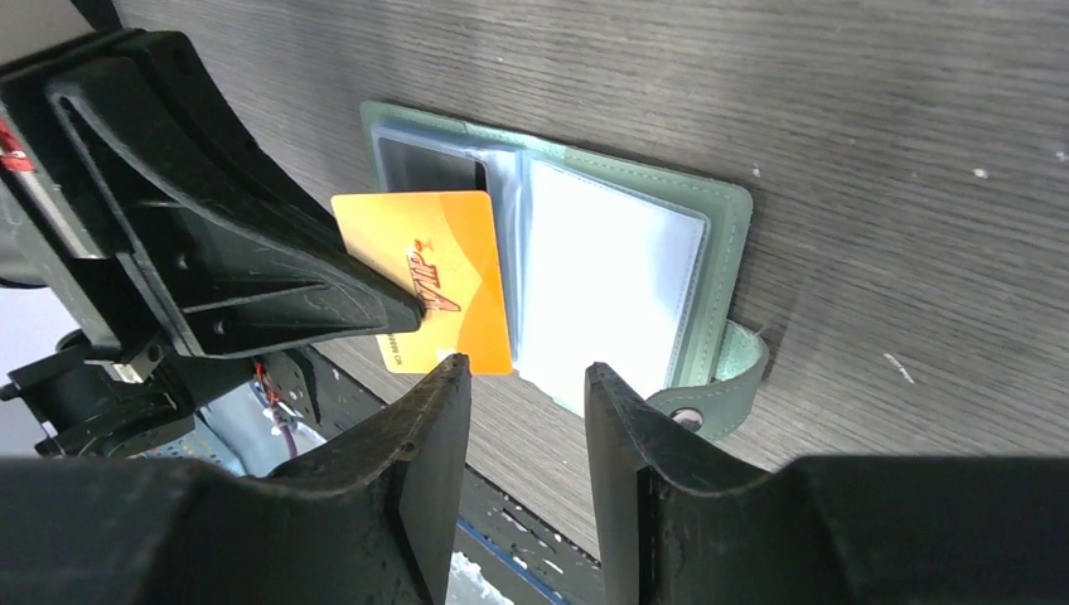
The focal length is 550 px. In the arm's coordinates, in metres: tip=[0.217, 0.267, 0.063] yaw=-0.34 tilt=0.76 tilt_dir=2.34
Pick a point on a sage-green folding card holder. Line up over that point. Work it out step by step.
Sage-green folding card holder: at (721, 353)
Spot straight below the gripper: (610, 305)
Gap right in the picture ~ 0.036 m
Gap up in the picture ~ -0.008 m
Picture right, in the arm's axes = (cos(yaw), sin(yaw)) = (cos(-0.34), sin(-0.34)) = (0.943, -0.333)
Picture up, in the arm's axes = (-sin(yaw), cos(yaw)) = (0.333, 0.943)
Move = gap right * picture right + gap up * picture up = 0.036 * (0.943, -0.333) + (-0.008) * (0.333, 0.943) = (0.031, -0.020) m
Target = tip + move = (0.217, 0.267) + (0.031, -0.020) = (0.248, 0.247) m
Length of the move = sqrt(0.031**2 + (-0.020)**2) = 0.037 m
Lined up to begin with (within 0.02 m)? 0.037 >= 0.02, so no
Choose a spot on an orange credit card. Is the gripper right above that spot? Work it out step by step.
Orange credit card: at (421, 236)
Spot straight below the gripper: (610, 305)
Gap right in the picture ~ -0.063 m
Gap up in the picture ~ 0.013 m
Picture right, in the arm's axes = (cos(yaw), sin(yaw)) = (cos(-0.34), sin(-0.34)) = (0.943, -0.333)
Picture up, in the arm's axes = (-sin(yaw), cos(yaw)) = (0.333, 0.943)
Move = gap right * picture right + gap up * picture up = -0.063 * (0.943, -0.333) + 0.013 * (0.333, 0.943) = (-0.055, 0.033) m
Target = tip + move = (0.217, 0.267) + (-0.055, 0.033) = (0.162, 0.300) m
Length of the move = sqrt((-0.055)**2 + 0.033**2) = 0.064 m
Lined up (within 0.02 m)? 0.064 >= 0.02, so no
